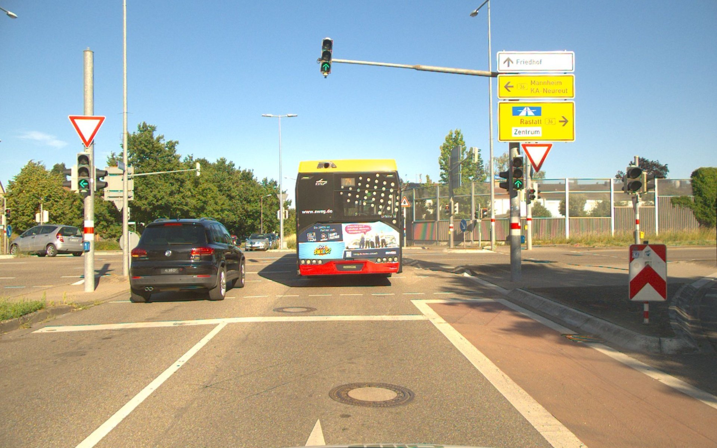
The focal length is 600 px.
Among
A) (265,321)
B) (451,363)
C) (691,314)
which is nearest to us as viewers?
(451,363)

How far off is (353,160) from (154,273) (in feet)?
16.8

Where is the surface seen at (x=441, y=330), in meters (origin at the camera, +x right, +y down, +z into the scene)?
(1.11, 1.52, 8.71)

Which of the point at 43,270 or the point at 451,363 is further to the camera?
the point at 43,270

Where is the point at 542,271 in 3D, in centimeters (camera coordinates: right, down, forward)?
(535, 148, 1817)

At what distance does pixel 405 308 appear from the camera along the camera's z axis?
11126 mm

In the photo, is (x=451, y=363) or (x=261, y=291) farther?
(x=261, y=291)

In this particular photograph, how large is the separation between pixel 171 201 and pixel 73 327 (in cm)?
5996

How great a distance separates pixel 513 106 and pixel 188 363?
11.5 meters

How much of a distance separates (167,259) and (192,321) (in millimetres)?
2127

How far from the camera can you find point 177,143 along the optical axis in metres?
70.1

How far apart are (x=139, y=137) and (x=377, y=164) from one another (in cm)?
6098

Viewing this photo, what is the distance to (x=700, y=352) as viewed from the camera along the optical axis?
300 inches

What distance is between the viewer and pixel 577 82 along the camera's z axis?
15.3 metres

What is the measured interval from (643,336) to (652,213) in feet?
157

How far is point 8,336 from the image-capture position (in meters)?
8.97

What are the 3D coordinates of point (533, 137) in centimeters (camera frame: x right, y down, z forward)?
(439, -204, 1561)

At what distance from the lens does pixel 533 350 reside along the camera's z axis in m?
7.47

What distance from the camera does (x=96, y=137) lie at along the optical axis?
1445 cm

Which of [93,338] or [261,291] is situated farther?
[261,291]

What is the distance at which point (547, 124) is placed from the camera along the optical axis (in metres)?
15.6

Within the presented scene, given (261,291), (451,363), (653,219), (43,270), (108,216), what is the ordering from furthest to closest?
(108,216) > (653,219) > (43,270) > (261,291) > (451,363)

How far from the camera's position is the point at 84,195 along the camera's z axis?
69.0 m
